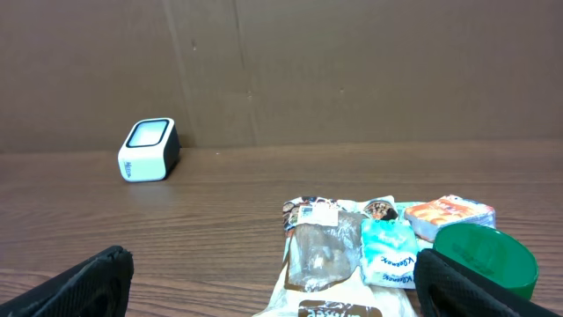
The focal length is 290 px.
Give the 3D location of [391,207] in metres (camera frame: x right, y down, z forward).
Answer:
(0.136, 0.060, 0.345)

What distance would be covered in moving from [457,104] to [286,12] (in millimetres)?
374

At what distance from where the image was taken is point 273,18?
54.0 cm

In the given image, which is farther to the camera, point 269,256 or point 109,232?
point 109,232

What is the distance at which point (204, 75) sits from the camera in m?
0.61

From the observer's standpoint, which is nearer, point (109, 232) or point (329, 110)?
point (109, 232)

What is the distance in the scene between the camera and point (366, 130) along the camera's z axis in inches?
23.74

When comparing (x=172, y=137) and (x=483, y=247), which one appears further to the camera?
(x=172, y=137)

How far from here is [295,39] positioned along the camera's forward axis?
550mm

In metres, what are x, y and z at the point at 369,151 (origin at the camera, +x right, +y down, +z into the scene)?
(0.179, -0.011, 0.568)

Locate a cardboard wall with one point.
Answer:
(353, 71)

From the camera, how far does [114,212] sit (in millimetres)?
463

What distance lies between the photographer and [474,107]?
1.801ft

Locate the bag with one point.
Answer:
[330,263]

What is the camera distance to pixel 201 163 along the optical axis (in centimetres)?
60.2

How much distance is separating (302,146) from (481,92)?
14.14 inches

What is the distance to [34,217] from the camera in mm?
478

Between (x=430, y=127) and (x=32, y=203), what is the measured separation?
2.559 ft

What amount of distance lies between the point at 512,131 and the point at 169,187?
668mm
